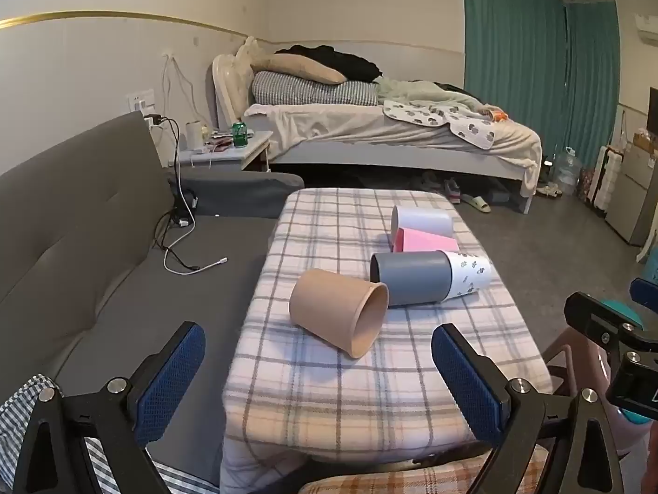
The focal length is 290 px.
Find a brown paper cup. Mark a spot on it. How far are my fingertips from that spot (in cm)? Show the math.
Where the fingertips would meet: at (316, 319), depth ≈ 13.1 cm
Brown paper cup: at (339, 317), depth ≈ 28.1 cm
Forward = object depth - fingertip depth = 28.1 - 13.1 = 15.0 cm
Right of the fingertips ≈ 2.3 cm
Down from the fingertips ≈ 3.8 cm
Total distance = √(forward² + right² + down²) = √(15.0² + 2.3² + 3.8²) = 15.6 cm
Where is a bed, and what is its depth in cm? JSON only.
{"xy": [375, 127], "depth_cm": 154.8}
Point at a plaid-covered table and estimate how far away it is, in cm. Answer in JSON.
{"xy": [328, 382], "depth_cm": 28.5}
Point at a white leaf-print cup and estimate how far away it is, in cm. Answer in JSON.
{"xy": [470, 272], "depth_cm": 35.1}
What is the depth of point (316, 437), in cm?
23.2
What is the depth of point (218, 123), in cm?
161.2
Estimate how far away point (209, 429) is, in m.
0.409
